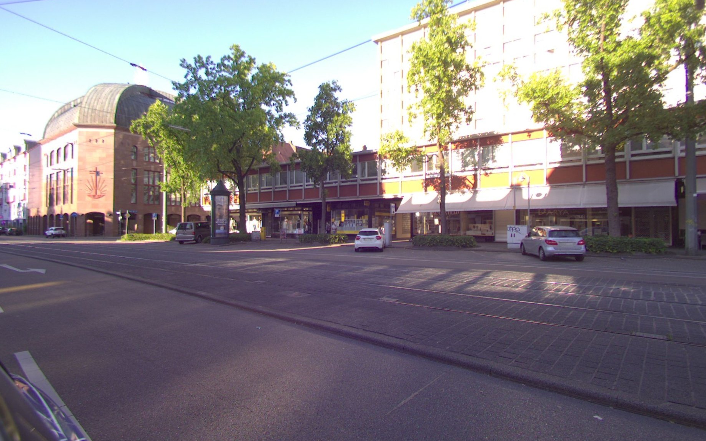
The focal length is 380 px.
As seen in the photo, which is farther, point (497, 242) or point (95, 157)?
point (95, 157)

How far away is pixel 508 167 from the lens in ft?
89.4

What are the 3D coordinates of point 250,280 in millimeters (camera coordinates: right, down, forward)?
(-2583, 1476, 9718)

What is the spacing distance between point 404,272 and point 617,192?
1519cm

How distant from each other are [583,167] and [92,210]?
62.0m

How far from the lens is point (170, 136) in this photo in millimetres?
39492

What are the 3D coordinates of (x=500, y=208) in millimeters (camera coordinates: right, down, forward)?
(10135, -771, 26377)

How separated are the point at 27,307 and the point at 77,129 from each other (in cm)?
6234

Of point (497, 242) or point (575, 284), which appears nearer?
point (575, 284)

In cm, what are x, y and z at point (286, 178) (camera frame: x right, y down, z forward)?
(-807, -492, 4653)

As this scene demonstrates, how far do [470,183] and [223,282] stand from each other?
23.3m

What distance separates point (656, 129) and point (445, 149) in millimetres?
14689

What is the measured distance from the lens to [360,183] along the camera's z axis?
1390 inches

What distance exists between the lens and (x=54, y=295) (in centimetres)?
813

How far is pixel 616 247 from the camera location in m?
18.6

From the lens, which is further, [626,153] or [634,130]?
[626,153]

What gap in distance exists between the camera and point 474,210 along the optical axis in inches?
1084

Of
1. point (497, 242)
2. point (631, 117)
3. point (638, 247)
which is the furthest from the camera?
point (497, 242)

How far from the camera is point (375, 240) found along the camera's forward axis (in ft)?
76.6

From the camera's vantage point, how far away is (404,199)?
3236 centimetres

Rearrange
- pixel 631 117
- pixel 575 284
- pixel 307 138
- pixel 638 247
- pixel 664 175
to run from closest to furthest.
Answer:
1. pixel 575 284
2. pixel 638 247
3. pixel 631 117
4. pixel 664 175
5. pixel 307 138

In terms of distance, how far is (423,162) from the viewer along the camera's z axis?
2751cm

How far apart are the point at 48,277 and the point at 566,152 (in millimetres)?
32653
